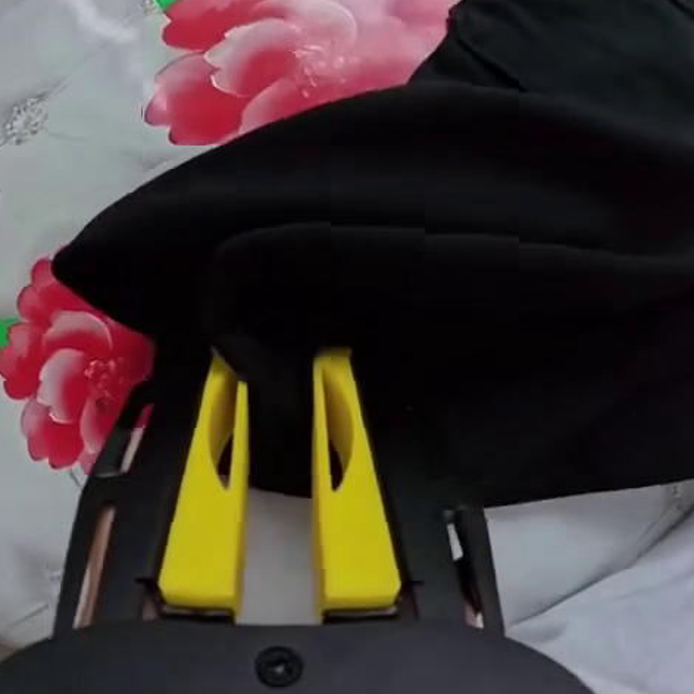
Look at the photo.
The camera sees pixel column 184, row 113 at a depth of 189 mm.
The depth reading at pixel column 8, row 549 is 170 mm.
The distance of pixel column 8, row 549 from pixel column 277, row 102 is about 297 mm.
